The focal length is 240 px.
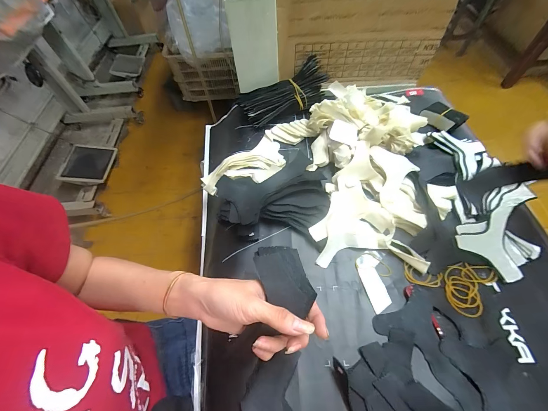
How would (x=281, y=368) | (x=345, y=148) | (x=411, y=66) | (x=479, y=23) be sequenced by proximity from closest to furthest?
(x=281, y=368), (x=345, y=148), (x=411, y=66), (x=479, y=23)

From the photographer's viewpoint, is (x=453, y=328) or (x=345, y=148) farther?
(x=345, y=148)

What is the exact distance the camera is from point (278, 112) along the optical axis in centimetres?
54.5

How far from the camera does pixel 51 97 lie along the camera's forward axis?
1.363 meters

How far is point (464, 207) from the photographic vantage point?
1.331ft

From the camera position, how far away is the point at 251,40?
1.848ft

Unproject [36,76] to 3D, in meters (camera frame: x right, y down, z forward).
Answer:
(-1.026, -0.557, 1.047)

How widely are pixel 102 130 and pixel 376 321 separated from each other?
1857 millimetres

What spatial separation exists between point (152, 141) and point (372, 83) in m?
1.484

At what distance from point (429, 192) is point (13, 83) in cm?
184.9

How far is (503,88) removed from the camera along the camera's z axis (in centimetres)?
147.6

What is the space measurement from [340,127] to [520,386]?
434 millimetres

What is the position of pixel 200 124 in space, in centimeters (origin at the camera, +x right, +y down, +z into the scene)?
(-49.9, -54.7, 163.8)

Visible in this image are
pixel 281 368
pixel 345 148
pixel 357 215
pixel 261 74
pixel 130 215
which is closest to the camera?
pixel 281 368

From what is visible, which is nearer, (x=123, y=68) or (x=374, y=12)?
(x=374, y=12)

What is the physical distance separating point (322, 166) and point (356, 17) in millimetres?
310

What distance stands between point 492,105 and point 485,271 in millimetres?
1708

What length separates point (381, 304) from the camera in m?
0.347

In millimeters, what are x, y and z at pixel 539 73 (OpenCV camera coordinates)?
(1487, -739, 1351)

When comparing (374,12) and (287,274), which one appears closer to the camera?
(287,274)

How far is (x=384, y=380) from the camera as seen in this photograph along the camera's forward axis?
29.8cm

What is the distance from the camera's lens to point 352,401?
0.290 meters

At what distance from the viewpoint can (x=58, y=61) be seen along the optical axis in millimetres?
1503
